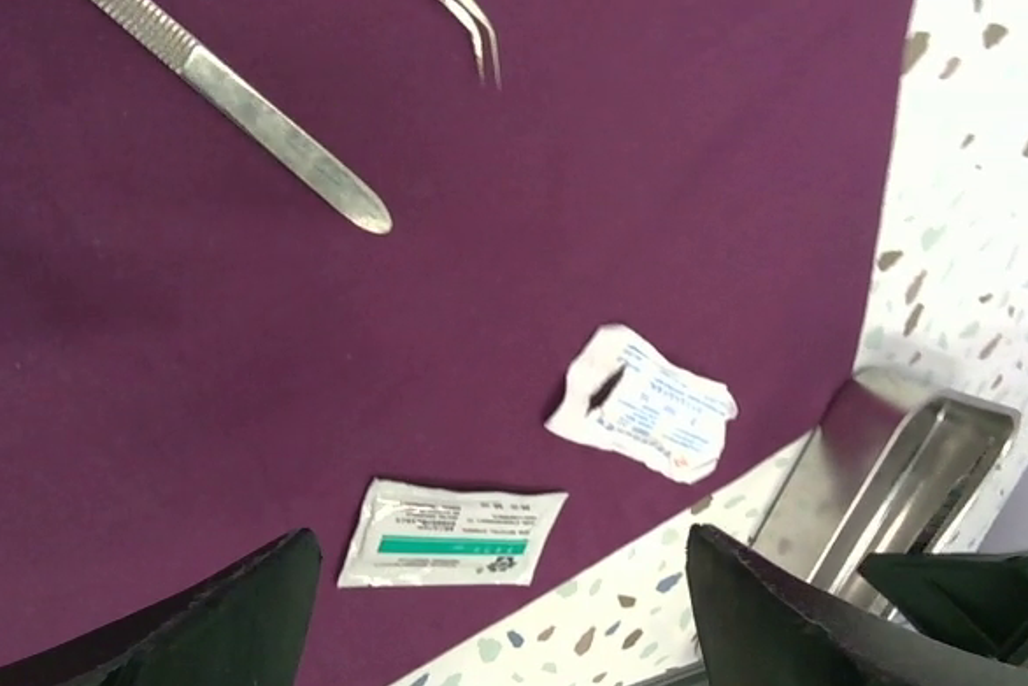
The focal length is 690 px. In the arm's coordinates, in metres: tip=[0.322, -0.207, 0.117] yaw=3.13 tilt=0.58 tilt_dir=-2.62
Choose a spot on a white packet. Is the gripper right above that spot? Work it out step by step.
White packet: pixel (418, 537)
Where the gripper would land: (359, 352)
Error right in the picture ≈ 0.013 m
Error up in the picture ≈ -0.082 m
Picture right, in the arm's axes = (cos(yaw), sin(yaw)) = (cos(3.13), sin(3.13)) = (-1.000, 0.012)
Picture up, in the arm's axes = (-sin(yaw), cos(yaw)) = (-0.012, -1.000)
Move = error right * picture right + error up * picture up = 0.013 * (-1.000, 0.012) + (-0.082) * (-0.012, -1.000) = (-0.012, 0.082) m
Target = tip + move = (0.322, -0.207) + (-0.012, 0.082) = (0.310, -0.125) m
Length of the move = sqrt((-0.012)^2 + 0.082^2) = 0.083 m
Lined up (within 0.02 m)? 0.083 >= 0.02, so no
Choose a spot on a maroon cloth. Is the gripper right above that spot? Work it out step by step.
Maroon cloth: pixel (204, 355)
Where the gripper would land: (359, 352)
Error right in the picture ≈ -0.045 m
Error up in the picture ≈ 0.009 m
Picture right, in the arm's axes = (cos(yaw), sin(yaw)) = (cos(3.13), sin(3.13)) = (-1.000, 0.012)
Picture up, in the arm's axes = (-sin(yaw), cos(yaw)) = (-0.012, -1.000)
Move = error right * picture right + error up * picture up = -0.045 * (-1.000, 0.012) + 0.009 * (-0.012, -1.000) = (0.045, -0.010) m
Target = tip + move = (0.322, -0.207) + (0.045, -0.010) = (0.367, -0.217) m
Length of the move = sqrt(0.045^2 + (-0.010)^2) = 0.046 m
Lined up (within 0.02 m)? 0.046 >= 0.02, so no
